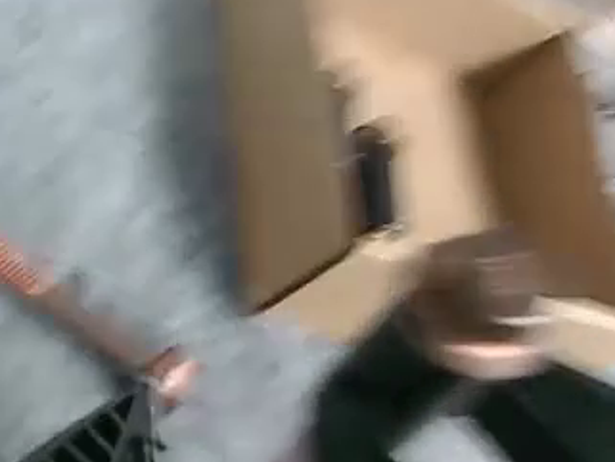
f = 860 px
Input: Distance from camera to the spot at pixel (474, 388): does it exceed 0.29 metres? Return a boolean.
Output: false
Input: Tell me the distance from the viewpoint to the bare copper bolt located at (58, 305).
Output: 0.214 metres
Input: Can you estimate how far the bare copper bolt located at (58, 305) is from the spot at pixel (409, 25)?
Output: 0.224 metres
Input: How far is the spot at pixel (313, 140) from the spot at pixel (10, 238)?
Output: 0.089 metres
